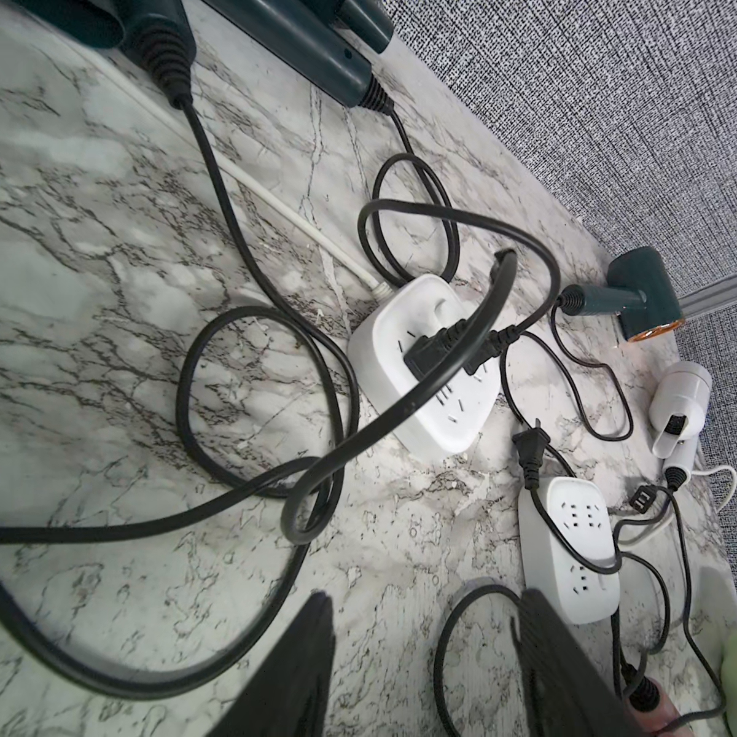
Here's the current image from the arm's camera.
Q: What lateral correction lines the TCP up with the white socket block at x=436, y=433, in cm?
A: 1.1 cm right.
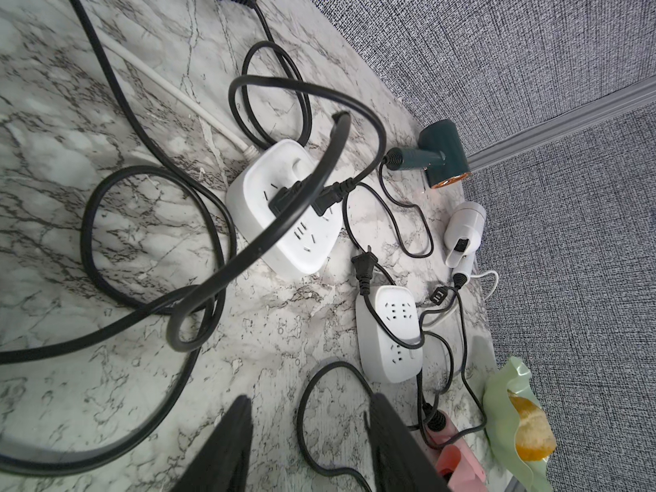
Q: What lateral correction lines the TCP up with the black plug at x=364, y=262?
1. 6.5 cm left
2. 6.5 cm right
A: 2
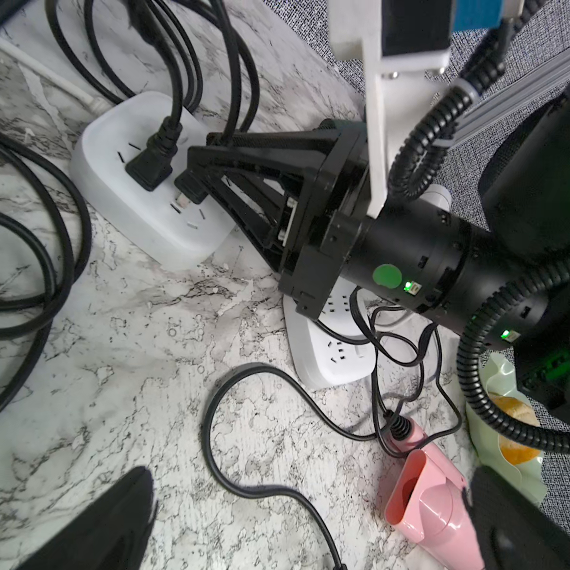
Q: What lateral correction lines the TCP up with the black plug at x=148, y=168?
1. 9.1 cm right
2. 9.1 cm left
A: 2
